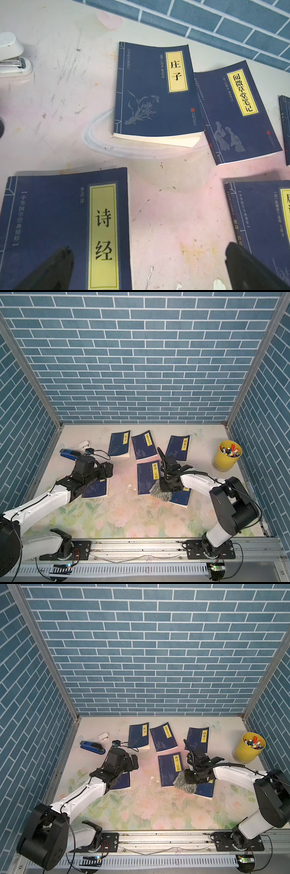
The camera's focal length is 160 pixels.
the dark blue book at (52, 226) left/right from fingers:
left by 9.7 centimetres
the dark blue book at (52, 226) approach-axis distance ahead of gripper:
5.4 centimetres
